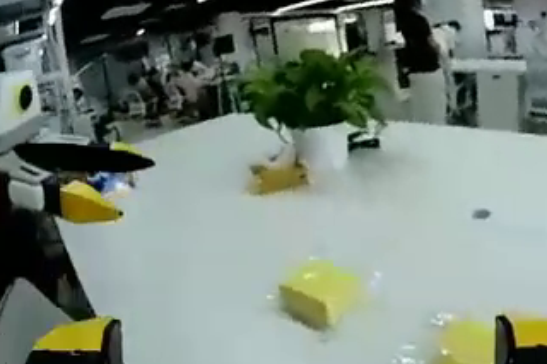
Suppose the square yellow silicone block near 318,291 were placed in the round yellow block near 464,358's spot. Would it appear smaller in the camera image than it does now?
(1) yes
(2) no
2
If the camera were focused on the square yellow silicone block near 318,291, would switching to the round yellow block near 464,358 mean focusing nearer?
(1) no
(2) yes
2
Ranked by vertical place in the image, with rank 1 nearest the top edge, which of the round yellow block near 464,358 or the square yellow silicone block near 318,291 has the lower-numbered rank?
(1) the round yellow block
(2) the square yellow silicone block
2
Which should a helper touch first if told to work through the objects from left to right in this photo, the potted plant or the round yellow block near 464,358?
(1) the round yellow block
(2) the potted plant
2
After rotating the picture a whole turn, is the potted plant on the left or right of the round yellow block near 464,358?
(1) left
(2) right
1
